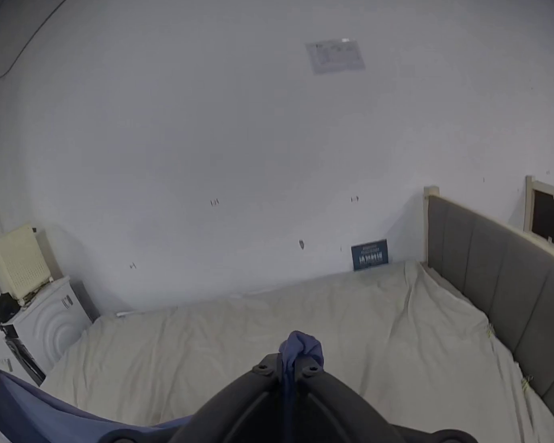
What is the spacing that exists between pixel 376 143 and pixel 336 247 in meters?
0.50

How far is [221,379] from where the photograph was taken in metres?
0.56

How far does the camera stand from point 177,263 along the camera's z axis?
44.04 inches

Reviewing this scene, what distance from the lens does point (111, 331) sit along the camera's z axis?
0.94 meters

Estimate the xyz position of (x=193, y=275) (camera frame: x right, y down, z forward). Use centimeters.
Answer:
(-44.3, 27.3, 112.7)

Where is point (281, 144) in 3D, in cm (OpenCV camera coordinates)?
(1.6, -32.6, 93.2)

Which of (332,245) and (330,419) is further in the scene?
(332,245)

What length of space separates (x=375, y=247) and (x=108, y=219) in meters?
1.45

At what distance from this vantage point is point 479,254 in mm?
493

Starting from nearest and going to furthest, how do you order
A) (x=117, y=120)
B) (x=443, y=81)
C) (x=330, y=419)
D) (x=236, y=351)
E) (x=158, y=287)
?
(x=330, y=419) → (x=236, y=351) → (x=443, y=81) → (x=117, y=120) → (x=158, y=287)

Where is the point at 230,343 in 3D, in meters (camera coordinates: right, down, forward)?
(-0.171, 0.427, 0.719)

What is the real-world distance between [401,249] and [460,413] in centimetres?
81.5

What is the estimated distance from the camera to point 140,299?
1.21 m

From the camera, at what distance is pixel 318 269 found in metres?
1.06

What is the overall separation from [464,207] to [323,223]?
23.09 inches

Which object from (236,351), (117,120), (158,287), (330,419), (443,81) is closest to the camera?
(330,419)

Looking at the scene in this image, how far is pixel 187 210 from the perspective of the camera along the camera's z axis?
1.04 metres

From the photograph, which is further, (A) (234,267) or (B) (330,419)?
(A) (234,267)

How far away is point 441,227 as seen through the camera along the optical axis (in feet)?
2.40

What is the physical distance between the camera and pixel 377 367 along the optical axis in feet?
1.52

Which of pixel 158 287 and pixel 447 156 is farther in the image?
pixel 158 287

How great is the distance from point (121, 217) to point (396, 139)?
1425mm

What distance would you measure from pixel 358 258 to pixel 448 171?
24.51 inches
